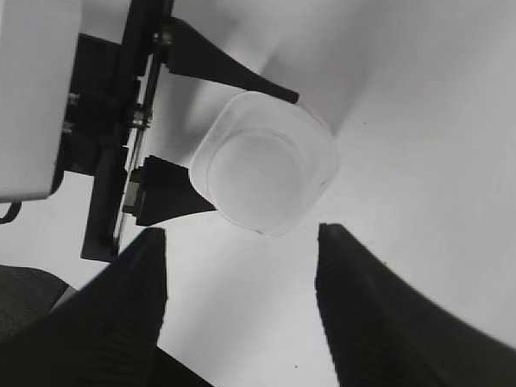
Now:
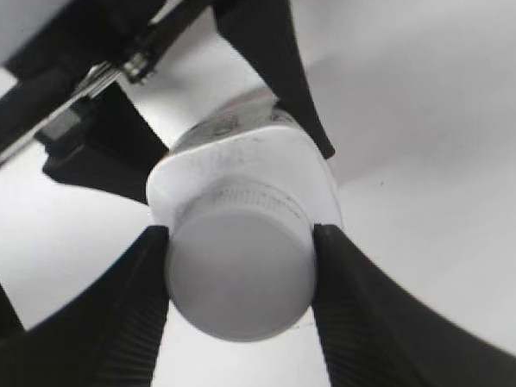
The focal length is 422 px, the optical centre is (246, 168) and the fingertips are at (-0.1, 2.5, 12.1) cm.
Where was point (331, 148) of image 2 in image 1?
[294, 93]
